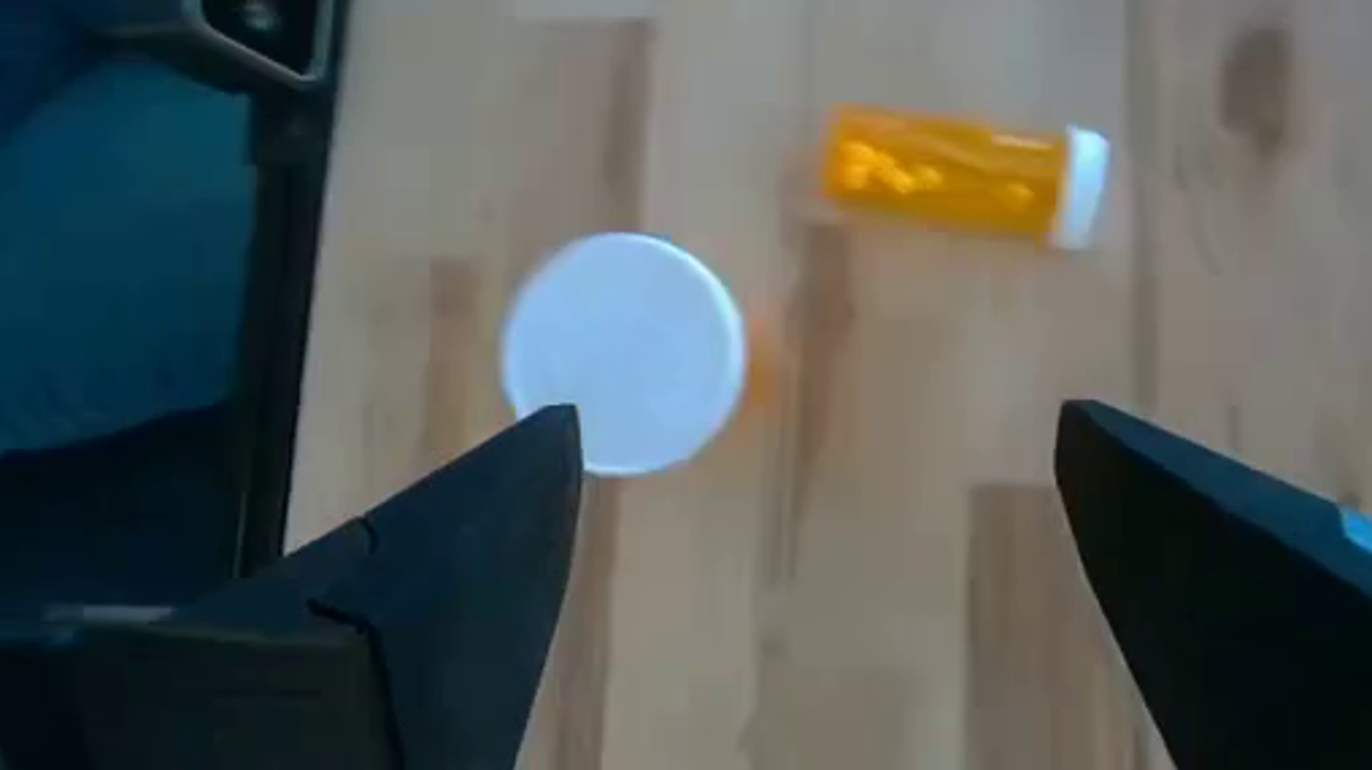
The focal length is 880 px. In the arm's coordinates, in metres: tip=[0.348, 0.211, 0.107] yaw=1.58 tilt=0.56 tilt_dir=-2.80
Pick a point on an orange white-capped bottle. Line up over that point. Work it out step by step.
Orange white-capped bottle: pixel (938, 168)
Where the gripper would land: (883, 439)
Offset right in the image ≈ 0.015 m
Offset up in the image ≈ 0.065 m
Image right, in the arm's axes = (cos(yaw), sin(yaw)) = (cos(1.58), sin(1.58)) = (-0.009, 1.000)
Image up, in the arm's axes = (-sin(yaw), cos(yaw)) = (-1.000, -0.009)
Move = offset right × image right + offset up × image up = 0.015 × (-0.009, 1.000) + 0.065 × (-1.000, -0.009) = (-0.065, 0.014) m
Target = tip + move = (0.348, 0.211) + (-0.065, 0.014) = (0.283, 0.225) m
Length of the move = √((-0.065)² + 0.014²) = 0.066 m
Lined up to begin with (within 0.02 m)? 0.066 ≥ 0.02, so no
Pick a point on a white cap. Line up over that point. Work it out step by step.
White cap: pixel (619, 325)
Where the gripper would land: (883, 439)
Offset right in the image ≈ -0.044 m
Offset up in the image ≈ 0.019 m
Image right, in the arm's axes = (cos(yaw), sin(yaw)) = (cos(1.58), sin(1.58)) = (-0.009, 1.000)
Image up, in the arm's axes = (-sin(yaw), cos(yaw)) = (-1.000, -0.009)
Move = offset right × image right + offset up × image up = -0.044 × (-0.009, 1.000) + 0.019 × (-1.000, -0.009) = (-0.019, -0.044) m
Target = tip + move = (0.348, 0.211) + (-0.019, -0.044) = (0.329, 0.167) m
Length of the move = √((-0.019)² + (-0.044)²) = 0.048 m
Lined up to begin with (within 0.02 m)? 0.048 ≥ 0.02, so no
